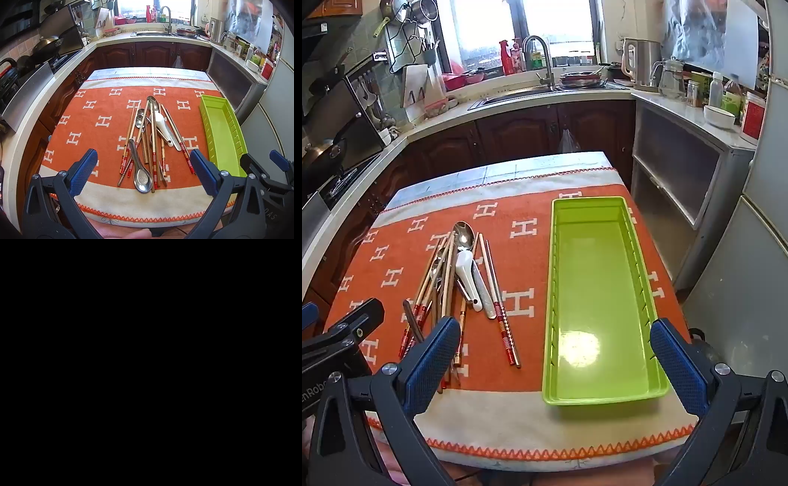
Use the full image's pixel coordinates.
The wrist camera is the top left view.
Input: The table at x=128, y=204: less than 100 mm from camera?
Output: nope
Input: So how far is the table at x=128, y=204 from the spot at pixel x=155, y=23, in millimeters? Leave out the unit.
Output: 1645
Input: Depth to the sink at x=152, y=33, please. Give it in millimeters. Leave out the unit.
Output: 1038
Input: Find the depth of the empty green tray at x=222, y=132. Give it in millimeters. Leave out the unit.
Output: 301
